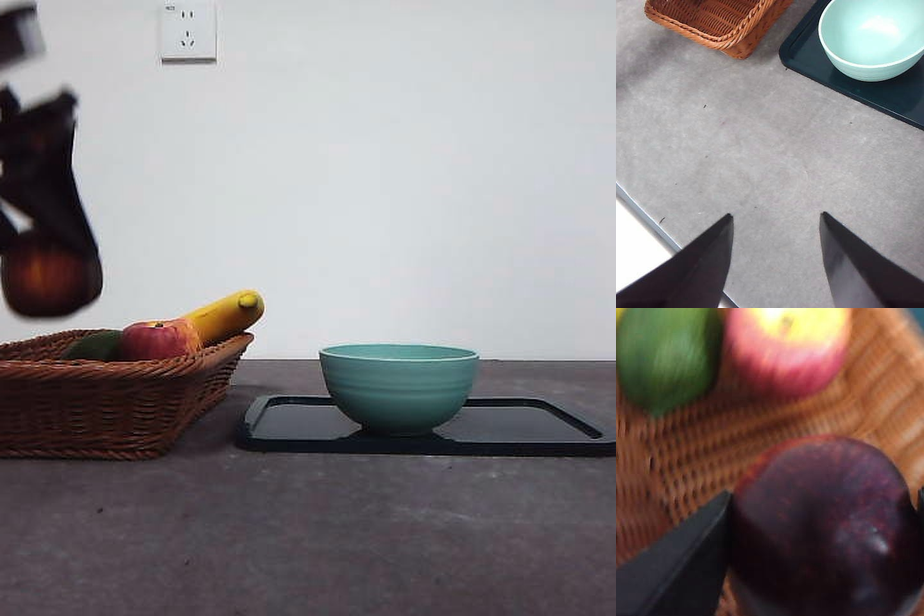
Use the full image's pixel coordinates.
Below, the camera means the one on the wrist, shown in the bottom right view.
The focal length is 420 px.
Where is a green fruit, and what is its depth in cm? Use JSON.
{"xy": [666, 344], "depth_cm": 22.2}
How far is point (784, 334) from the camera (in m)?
0.217
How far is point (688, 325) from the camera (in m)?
0.229
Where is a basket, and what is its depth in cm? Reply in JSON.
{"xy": [922, 419], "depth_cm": 23.3}
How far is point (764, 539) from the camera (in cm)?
10.1
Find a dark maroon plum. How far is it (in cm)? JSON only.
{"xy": [827, 534], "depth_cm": 9.8}
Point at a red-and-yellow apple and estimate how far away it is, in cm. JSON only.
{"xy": [789, 330], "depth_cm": 21.8}
